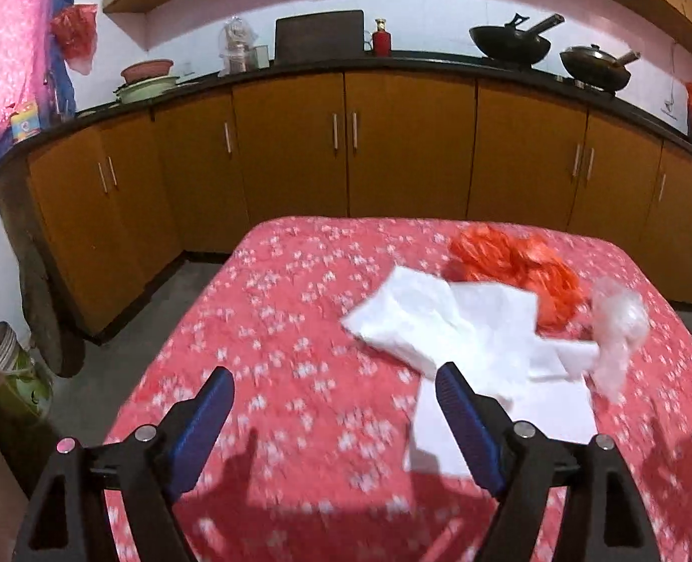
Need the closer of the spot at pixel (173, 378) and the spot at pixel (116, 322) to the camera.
spot at pixel (173, 378)
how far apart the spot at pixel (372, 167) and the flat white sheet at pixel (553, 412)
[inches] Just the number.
33.5
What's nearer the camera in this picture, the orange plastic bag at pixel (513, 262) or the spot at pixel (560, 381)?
spot at pixel (560, 381)
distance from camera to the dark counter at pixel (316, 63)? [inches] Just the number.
28.6
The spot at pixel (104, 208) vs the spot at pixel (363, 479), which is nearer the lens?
spot at pixel (363, 479)
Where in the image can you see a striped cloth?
not in this picture
